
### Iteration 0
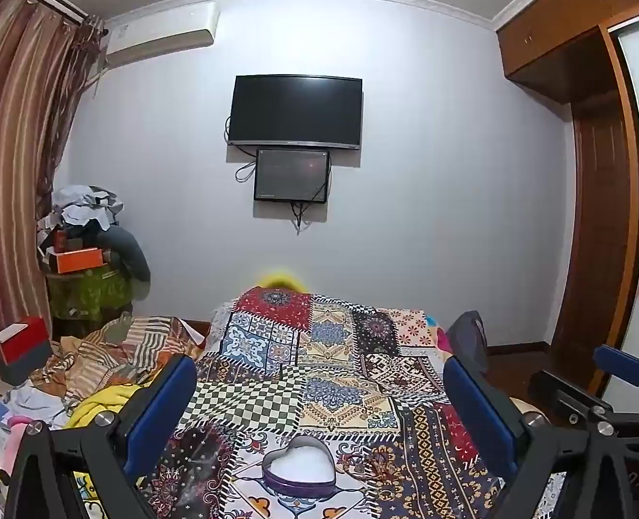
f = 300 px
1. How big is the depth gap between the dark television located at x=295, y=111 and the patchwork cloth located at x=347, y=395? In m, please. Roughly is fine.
1.0 m
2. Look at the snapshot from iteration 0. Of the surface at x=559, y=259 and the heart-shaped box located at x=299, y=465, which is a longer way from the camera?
the surface at x=559, y=259

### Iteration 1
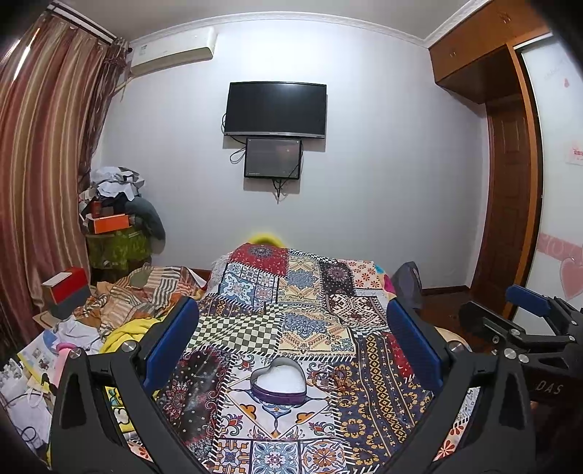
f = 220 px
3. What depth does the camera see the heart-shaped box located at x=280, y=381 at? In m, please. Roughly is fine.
0.3 m
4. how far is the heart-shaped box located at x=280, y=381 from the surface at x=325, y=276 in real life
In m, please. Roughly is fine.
0.6 m

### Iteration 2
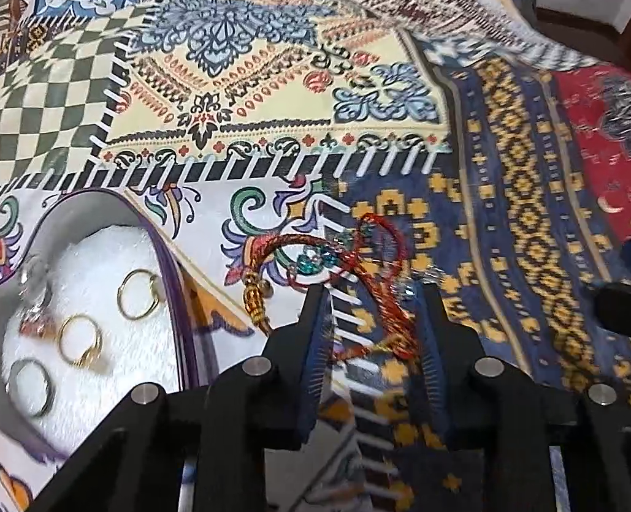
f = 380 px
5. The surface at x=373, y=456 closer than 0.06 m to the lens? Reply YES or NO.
NO
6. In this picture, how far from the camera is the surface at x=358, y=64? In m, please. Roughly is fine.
0.2 m

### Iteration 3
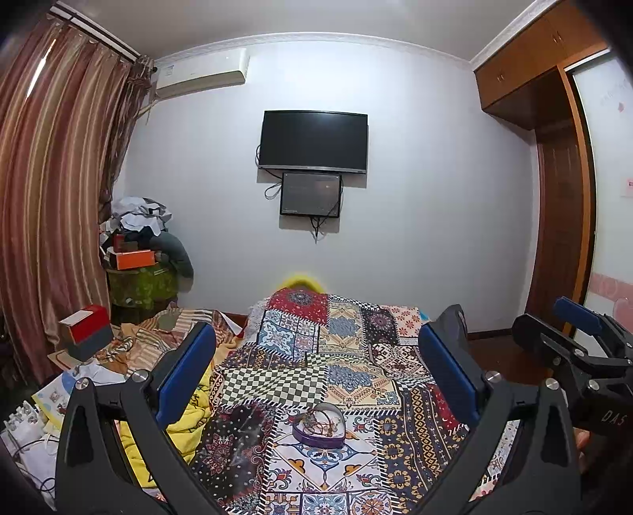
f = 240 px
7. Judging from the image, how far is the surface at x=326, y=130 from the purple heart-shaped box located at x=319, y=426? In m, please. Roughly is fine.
1.6 m
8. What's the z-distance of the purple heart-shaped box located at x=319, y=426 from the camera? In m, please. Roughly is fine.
0.4 m
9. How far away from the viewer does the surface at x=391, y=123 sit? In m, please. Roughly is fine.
1.5 m
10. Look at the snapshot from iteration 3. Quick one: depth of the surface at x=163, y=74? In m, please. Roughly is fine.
1.4 m
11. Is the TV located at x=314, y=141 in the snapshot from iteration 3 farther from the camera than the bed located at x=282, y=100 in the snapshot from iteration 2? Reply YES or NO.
YES
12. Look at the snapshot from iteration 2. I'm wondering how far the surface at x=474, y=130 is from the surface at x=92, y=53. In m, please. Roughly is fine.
0.2 m
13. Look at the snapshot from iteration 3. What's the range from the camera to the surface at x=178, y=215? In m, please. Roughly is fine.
1.7 m
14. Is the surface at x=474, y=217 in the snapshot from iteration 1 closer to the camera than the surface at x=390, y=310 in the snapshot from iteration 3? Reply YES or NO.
NO
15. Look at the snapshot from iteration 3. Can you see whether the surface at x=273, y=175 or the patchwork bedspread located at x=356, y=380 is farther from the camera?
the surface at x=273, y=175
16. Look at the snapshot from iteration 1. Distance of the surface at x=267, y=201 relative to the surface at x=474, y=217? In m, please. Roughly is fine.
2.0 m
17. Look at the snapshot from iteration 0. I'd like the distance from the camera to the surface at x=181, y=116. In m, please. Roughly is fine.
1.5 m
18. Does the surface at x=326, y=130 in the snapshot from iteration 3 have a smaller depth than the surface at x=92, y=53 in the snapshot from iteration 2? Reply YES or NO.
NO
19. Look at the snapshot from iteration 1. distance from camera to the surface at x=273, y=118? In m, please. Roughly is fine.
1.4 m
